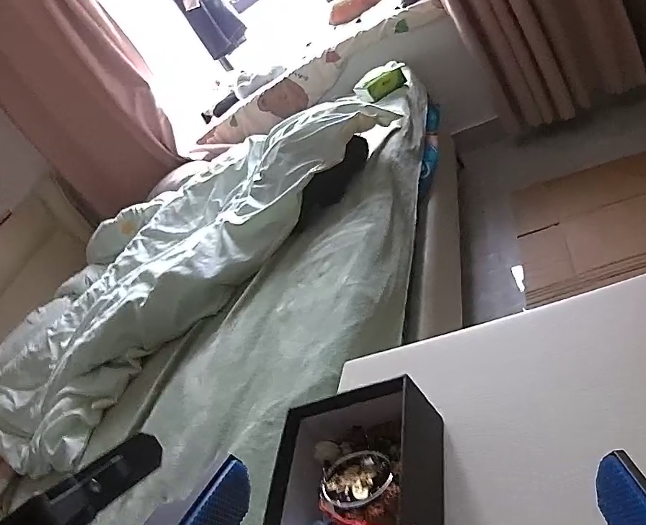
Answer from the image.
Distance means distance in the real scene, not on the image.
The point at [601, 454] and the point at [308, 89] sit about 1.730 metres from each other.
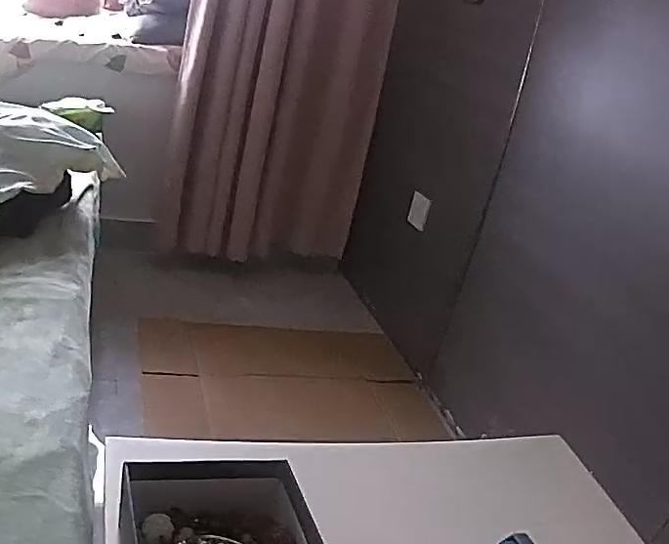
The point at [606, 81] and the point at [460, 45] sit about 0.529 metres from each other.
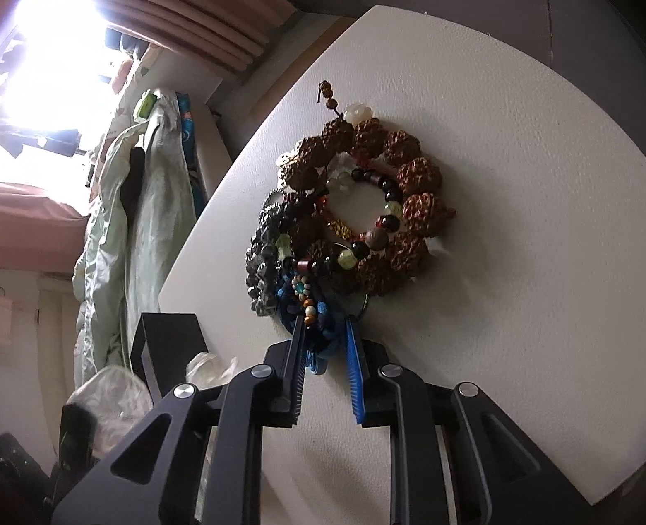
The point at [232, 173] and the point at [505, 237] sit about 0.223 metres from each other.
